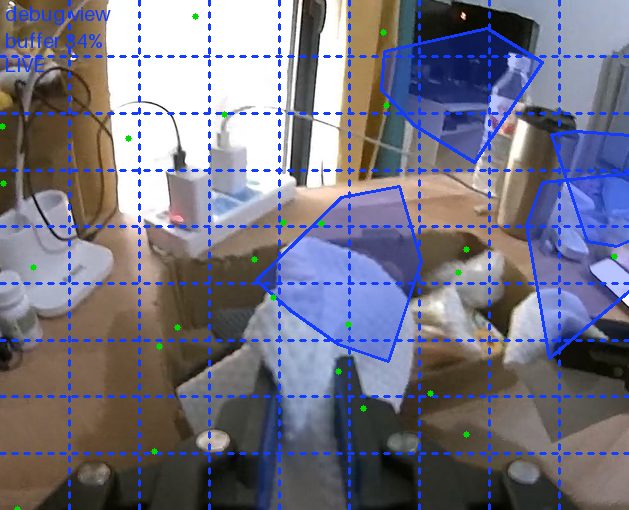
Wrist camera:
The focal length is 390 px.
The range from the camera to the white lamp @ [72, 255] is 336 millimetres.
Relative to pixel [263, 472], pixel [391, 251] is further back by 239 millimetres.
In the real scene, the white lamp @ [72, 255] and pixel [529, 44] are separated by 1961 millimetres, point to point.
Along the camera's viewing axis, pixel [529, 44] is 1455 millimetres out.
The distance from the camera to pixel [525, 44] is 1450 millimetres.
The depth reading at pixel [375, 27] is 896 millimetres.
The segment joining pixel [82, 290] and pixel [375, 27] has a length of 939 millimetres.
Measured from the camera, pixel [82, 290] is 303 millimetres away.
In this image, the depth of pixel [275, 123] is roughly 1441 millimetres.
